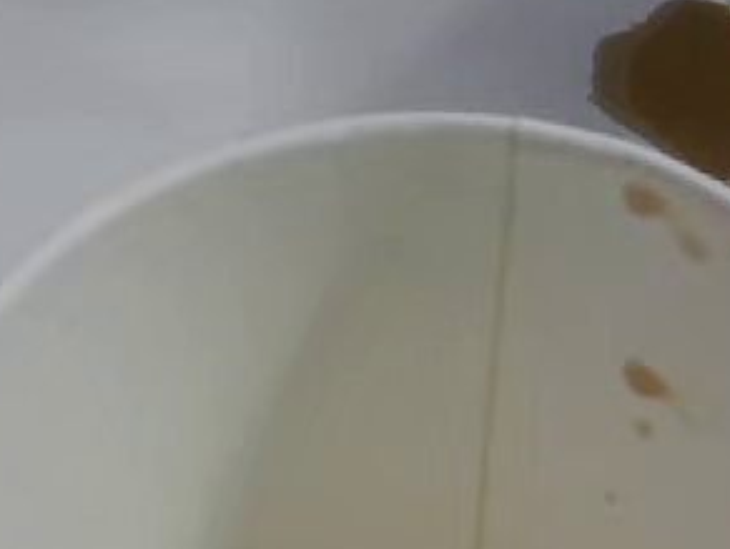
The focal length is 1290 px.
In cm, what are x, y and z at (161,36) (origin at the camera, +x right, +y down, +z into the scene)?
(-4.7, -5.6, 30.2)

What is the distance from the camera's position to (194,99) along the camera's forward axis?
0.291 meters

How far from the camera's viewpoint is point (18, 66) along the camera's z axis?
0.965 ft

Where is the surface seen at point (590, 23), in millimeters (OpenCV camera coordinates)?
(55, -61, 310)

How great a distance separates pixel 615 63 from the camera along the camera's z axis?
0.990ft

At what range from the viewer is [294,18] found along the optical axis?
0.307m

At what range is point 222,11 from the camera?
307 millimetres

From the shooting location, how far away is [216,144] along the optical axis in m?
0.283

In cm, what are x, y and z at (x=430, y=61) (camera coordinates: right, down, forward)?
(1.5, -5.0, 30.0)

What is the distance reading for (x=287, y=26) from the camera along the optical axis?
0.305 metres

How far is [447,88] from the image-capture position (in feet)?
0.970

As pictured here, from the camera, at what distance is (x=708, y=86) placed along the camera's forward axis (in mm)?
299

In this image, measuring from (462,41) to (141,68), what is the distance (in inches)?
2.95

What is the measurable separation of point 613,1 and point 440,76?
0.169 feet
